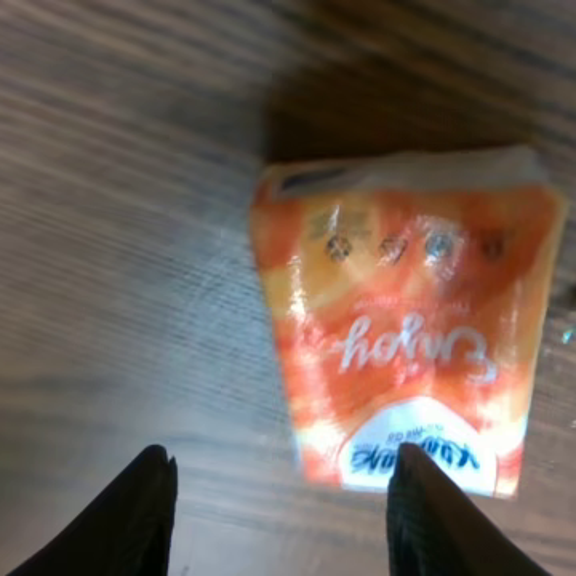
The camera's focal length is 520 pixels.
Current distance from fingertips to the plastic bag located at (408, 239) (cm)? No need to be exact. 5 cm
